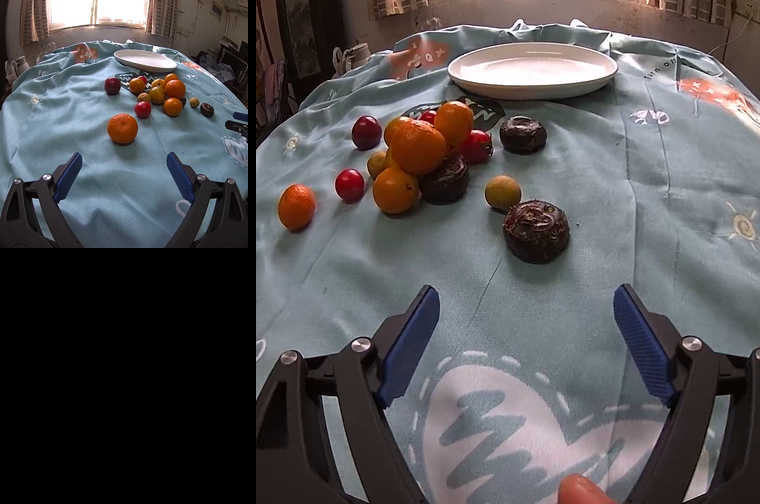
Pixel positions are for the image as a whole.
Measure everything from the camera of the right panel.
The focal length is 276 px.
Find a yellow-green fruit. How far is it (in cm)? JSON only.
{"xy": [503, 191], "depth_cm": 19.6}
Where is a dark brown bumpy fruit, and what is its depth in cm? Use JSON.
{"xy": [536, 230], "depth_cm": 16.9}
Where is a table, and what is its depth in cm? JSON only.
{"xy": [710, 202], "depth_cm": 19.3}
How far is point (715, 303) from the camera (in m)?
0.134
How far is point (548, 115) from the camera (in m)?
0.295
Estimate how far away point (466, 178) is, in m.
0.215
